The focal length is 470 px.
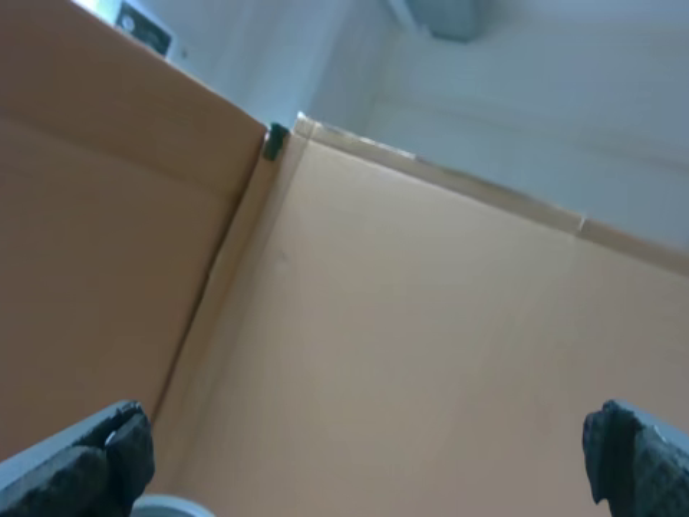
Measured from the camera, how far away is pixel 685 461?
0.217 feet

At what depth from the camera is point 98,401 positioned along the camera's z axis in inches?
27.53

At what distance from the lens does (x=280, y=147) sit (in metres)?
0.85

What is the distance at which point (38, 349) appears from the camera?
1.976 feet

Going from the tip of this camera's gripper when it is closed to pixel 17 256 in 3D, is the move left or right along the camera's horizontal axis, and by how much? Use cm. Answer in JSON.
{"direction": "left", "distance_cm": 37.6}

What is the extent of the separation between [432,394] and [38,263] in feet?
1.83

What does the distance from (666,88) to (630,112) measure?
0.19 metres

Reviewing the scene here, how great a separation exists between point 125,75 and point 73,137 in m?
0.10

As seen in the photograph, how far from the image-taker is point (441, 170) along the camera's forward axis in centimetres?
75.2

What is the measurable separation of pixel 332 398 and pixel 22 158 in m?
0.54

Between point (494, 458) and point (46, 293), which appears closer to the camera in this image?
point (46, 293)

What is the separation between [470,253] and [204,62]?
2.09 metres

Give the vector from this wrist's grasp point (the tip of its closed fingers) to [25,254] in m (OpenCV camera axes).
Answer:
(-0.371, -0.038, 0.461)

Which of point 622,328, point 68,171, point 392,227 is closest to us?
point 68,171

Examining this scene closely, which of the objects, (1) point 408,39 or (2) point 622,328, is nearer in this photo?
(2) point 622,328

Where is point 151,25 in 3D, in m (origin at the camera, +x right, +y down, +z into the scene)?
(-0.868, -1.054, 2.154)

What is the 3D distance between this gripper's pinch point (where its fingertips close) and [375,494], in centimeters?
72.2

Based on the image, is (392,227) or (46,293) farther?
(392,227)

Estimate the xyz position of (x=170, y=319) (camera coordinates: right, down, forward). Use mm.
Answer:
(-280, 99, 772)

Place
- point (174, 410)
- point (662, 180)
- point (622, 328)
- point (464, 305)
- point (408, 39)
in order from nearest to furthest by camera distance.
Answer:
point (622, 328), point (464, 305), point (174, 410), point (662, 180), point (408, 39)

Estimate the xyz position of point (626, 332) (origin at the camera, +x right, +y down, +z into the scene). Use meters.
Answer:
(0.392, 0.103, 0.617)

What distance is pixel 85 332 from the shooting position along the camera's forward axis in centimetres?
65.1

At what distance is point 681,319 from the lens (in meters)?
0.59

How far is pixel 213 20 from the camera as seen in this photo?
2.33m

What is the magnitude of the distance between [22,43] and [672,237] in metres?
2.35

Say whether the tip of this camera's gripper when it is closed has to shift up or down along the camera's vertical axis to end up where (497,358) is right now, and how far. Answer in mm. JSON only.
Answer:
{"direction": "down", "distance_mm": 115}

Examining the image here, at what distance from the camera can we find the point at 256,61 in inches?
99.77
